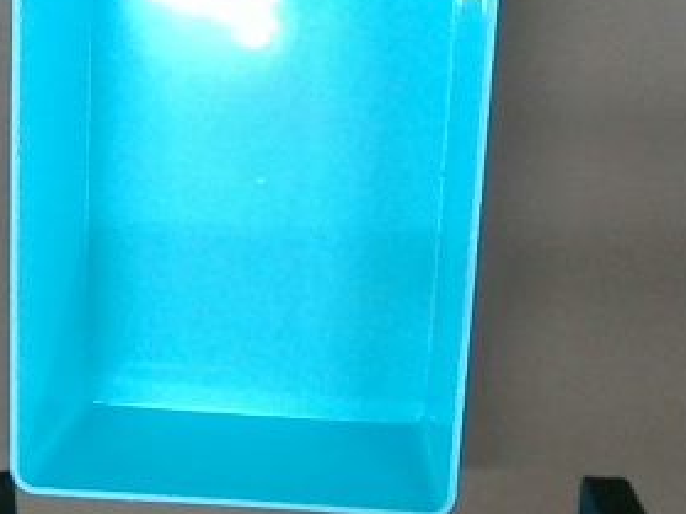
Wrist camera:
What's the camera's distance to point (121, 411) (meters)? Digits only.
0.62

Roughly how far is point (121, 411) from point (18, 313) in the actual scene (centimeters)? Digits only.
13

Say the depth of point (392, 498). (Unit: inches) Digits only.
21

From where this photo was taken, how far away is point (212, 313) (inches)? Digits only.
24

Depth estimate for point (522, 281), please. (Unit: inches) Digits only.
24

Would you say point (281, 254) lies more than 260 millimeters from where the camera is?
Yes.

